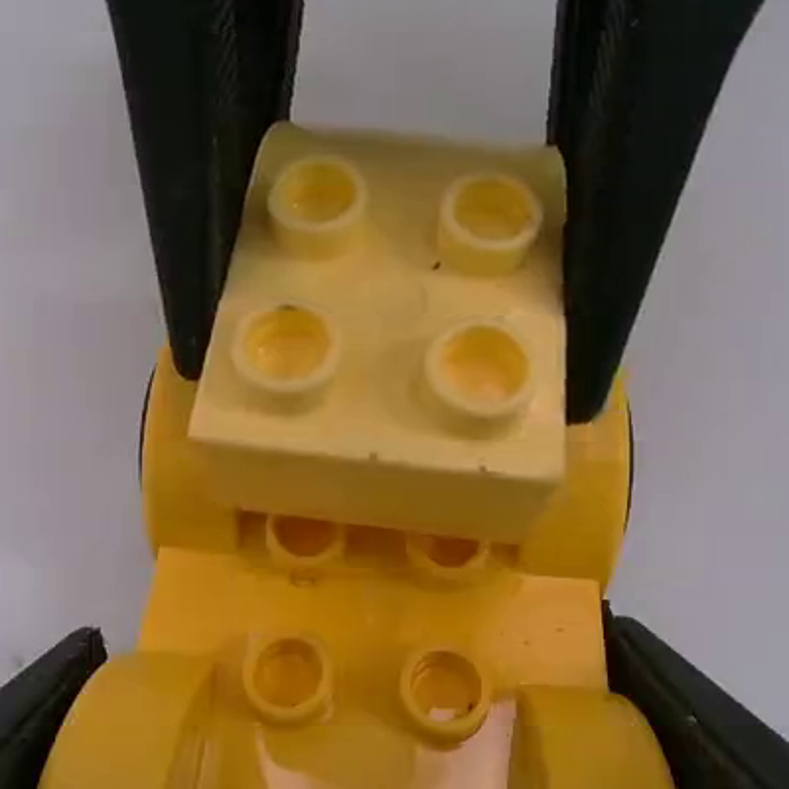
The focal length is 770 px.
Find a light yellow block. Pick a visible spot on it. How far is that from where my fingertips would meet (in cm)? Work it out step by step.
Where the fingertips would meet: at (352, 665), depth ~ 9.5 cm
Light yellow block: at (381, 389), depth ~ 7.2 cm
Ahead = object depth - fingertip depth = 7.2 - 9.5 = -2.3 cm
Right of the fingertips ~ 0.3 cm
Down from the fingertips ~ -3.4 cm
Distance = sqrt(ahead**2 + right**2 + down**2) = sqrt((-2.3)**2 + 0.3**2 + (-3.4)**2) = 4.1 cm
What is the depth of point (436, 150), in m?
0.083
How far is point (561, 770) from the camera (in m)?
0.068
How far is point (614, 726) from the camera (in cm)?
6.9
